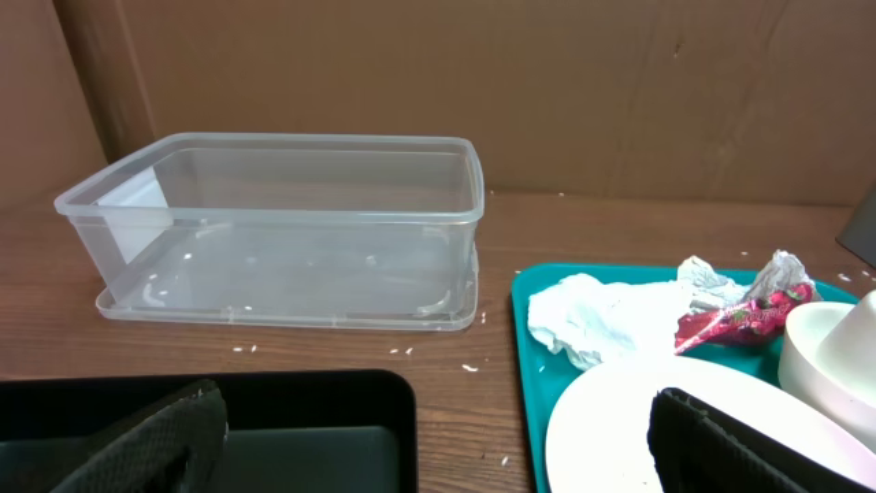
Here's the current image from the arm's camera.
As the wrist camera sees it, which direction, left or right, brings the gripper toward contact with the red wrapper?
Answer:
Right
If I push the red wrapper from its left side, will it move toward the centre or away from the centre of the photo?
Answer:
Away from the centre
